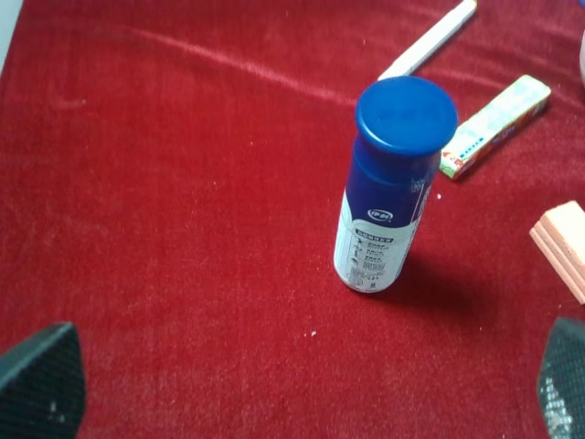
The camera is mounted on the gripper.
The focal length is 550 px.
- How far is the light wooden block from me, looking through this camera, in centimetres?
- 40.4 cm, roughly.
